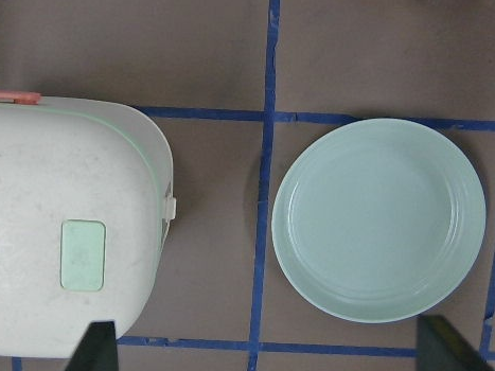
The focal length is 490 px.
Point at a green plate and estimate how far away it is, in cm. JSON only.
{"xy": [378, 216], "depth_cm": 48.3}
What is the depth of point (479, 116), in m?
0.472
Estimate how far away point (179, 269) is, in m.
0.499
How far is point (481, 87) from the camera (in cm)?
46.8
